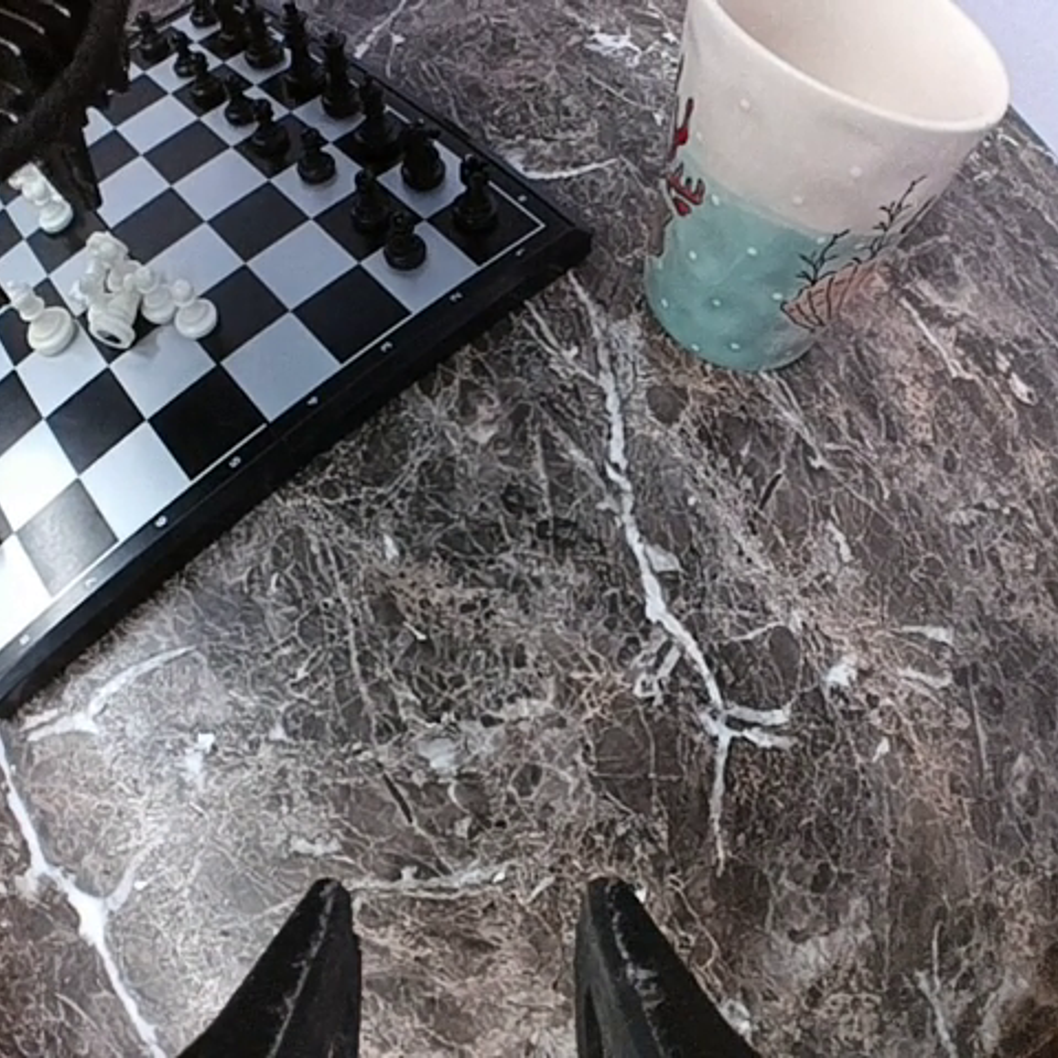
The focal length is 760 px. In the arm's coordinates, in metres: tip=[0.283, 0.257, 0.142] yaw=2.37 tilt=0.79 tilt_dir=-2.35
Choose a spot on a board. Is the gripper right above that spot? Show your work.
Board: pixel (111, 461)
Spot straight below the gripper: (465, 844)
Offset right in the image: about -0.123 m
Offset up in the image: about 0.122 m
Image right, in the arm's axes = (cos(yaw), sin(yaw)) = (cos(2.37), sin(2.37)) = (-0.717, 0.697)
Image up, in the arm's axes = (-sin(yaw), cos(yaw)) = (-0.697, -0.717)
Move = offset right * image right + offset up * image up = -0.123 * (-0.717, 0.697) + 0.122 * (-0.697, -0.717) = (0.003, -0.173) m
New position = tip + move = (0.283, 0.257) + (0.003, -0.173) = (0.286, 0.084) m
Length of the move = sqrt(0.003^2 + (-0.173)^2) = 0.173 m
Lined up (within 0.02 m)? 0.173 >= 0.02, so no
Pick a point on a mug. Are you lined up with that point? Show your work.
Mug: pixel (829, 115)
Spot straight below the gripper: (465, 844)
Offset right in the image: about 0.086 m
Offset up in the image: about 0.156 m
Image right, in the arm's axes = (cos(yaw), sin(yaw)) = (cos(2.37), sin(2.37)) = (-0.717, 0.697)
Image up, in the arm's axes = (-sin(yaw), cos(yaw)) = (-0.697, -0.717)
Move = offset right * image right + offset up * image up = 0.086 * (-0.717, 0.697) + 0.156 * (-0.697, -0.717) = (-0.170, -0.052) m
New position = tip + move = (0.283, 0.257) + (-0.170, -0.052) = (0.113, 0.205) m
Length of the move = sqrt((-0.170)^2 + (-0.052)^2) = 0.178 m
Lined up (within 0.02 m)? 0.178 >= 0.02, so no
